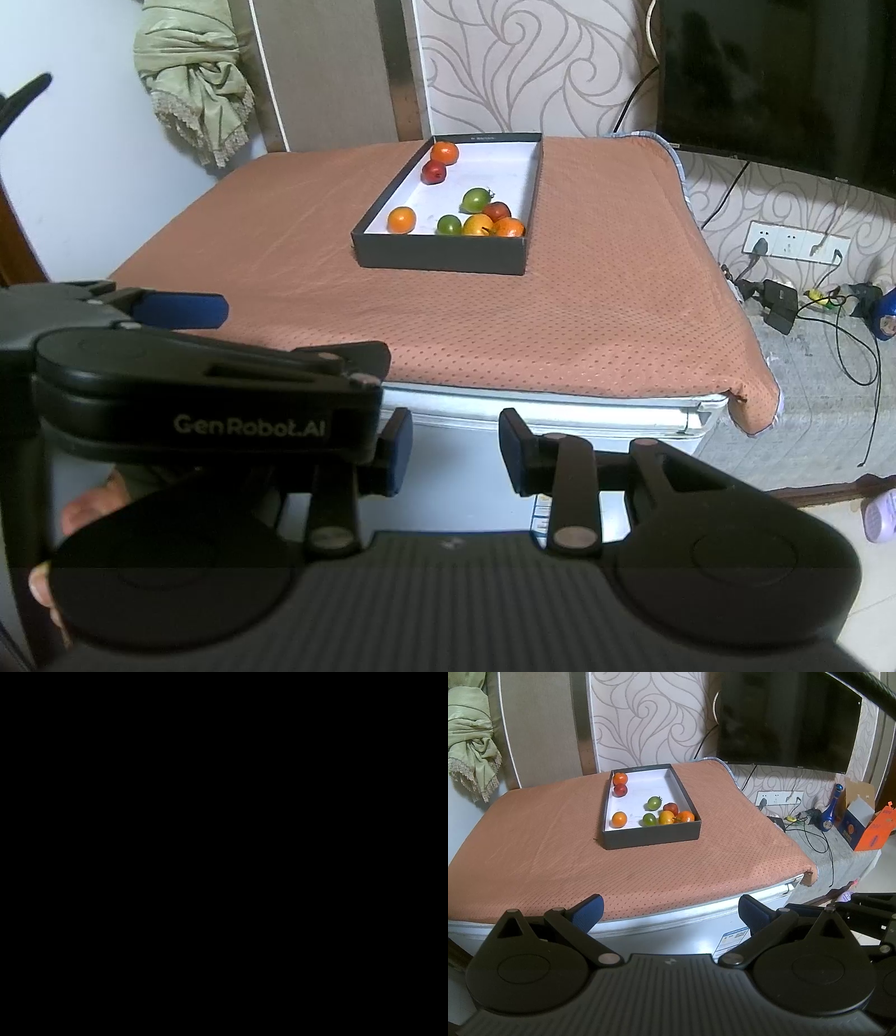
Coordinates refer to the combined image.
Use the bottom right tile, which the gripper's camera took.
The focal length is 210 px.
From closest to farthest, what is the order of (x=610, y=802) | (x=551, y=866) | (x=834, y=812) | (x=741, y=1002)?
(x=741, y=1002) → (x=551, y=866) → (x=610, y=802) → (x=834, y=812)

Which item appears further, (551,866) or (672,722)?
(672,722)

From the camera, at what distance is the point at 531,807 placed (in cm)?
49.9

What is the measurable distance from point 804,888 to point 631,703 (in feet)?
3.703

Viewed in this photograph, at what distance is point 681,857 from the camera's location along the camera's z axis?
0.344 m

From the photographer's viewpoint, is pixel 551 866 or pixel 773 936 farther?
pixel 551 866

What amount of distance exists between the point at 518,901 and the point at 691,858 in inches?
11.68

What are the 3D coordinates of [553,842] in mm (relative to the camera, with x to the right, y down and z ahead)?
(-238, -11, 375)

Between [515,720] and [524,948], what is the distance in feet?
2.674

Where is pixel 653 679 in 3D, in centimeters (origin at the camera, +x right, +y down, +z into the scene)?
(-6.7, -59.7, 56.0)

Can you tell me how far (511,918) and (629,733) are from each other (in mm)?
771

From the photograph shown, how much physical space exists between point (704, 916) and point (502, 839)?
19.22 inches

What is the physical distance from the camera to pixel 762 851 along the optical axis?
34.9 cm

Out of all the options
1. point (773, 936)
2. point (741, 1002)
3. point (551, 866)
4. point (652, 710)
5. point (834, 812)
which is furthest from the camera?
point (834, 812)

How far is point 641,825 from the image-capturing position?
41.1cm

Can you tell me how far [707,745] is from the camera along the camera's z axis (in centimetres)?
76.3

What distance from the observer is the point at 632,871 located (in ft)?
1.037

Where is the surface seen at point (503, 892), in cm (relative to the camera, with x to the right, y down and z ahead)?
(-29.1, 7.7, 26.9)

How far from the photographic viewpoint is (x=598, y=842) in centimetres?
37.4

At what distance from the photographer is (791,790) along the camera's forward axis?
39.76 inches

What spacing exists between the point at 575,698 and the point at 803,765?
3.337 feet

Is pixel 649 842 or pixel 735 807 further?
pixel 735 807

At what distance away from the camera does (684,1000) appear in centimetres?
4.2
